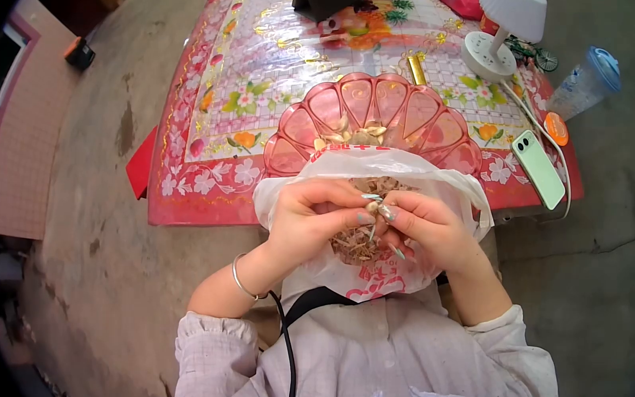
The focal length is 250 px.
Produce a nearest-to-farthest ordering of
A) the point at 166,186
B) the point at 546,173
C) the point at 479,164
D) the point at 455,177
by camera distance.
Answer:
the point at 455,177 → the point at 479,164 → the point at 546,173 → the point at 166,186

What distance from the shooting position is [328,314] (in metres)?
0.346

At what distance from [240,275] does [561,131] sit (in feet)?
2.063

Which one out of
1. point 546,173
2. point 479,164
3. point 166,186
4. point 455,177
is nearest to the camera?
point 455,177

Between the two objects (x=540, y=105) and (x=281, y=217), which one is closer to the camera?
(x=281, y=217)

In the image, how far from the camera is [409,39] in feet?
1.357

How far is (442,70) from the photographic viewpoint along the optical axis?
0.389 metres

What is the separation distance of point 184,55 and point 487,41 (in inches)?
29.70

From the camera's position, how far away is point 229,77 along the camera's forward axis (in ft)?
1.526

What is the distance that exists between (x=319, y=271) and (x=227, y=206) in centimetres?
22.9

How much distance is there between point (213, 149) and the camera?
0.436 meters

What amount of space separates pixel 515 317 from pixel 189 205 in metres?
0.574

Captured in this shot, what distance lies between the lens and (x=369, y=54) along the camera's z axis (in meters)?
0.420

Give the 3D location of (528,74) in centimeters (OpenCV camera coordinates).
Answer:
(49.0, -29.2, 35.6)

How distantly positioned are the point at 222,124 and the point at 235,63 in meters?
0.160

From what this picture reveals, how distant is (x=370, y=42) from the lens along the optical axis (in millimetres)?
426

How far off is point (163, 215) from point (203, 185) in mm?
116

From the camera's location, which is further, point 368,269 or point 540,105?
point 540,105

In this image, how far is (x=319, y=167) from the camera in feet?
0.795

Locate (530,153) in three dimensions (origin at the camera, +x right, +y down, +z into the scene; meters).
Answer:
(0.396, -0.083, 0.323)

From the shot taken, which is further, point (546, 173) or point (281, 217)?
point (546, 173)

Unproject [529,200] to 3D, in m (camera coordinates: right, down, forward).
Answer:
(0.381, 0.006, 0.318)

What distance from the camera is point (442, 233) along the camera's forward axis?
17.8cm
